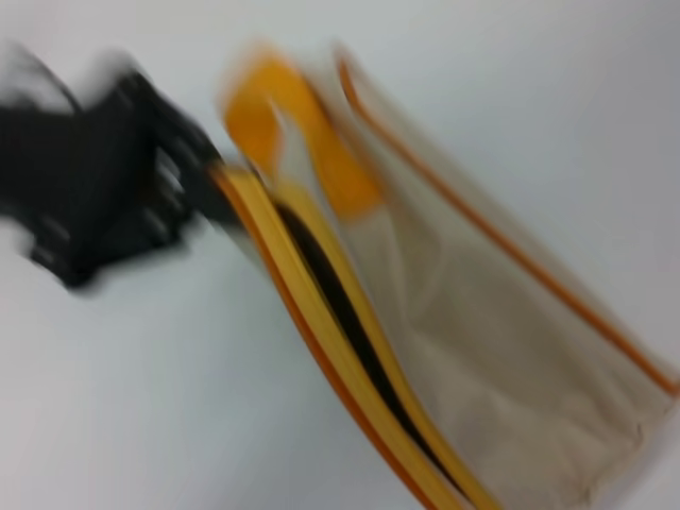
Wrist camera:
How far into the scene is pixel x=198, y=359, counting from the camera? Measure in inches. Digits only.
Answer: 14.6
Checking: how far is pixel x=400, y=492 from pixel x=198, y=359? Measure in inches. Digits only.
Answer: 5.4
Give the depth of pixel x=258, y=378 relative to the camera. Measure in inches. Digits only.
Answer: 14.0
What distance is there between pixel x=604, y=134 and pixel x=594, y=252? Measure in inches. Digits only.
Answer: 2.6
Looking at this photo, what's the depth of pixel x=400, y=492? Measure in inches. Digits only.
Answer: 12.4
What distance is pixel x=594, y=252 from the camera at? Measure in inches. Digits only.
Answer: 12.9
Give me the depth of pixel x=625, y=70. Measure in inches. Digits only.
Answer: 13.9
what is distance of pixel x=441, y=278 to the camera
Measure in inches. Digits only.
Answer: 12.9
